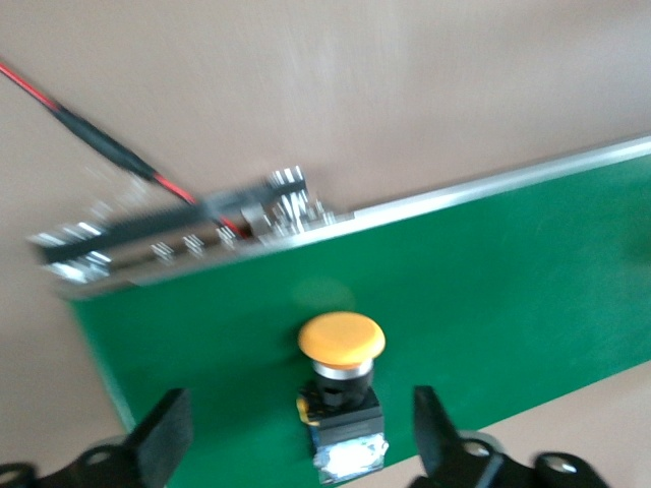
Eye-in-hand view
The arm brings its fingertips to the yellow-orange-capped button at (340,340) by translating the gripper 16 mm right, 17 mm up and 24 mm forward.
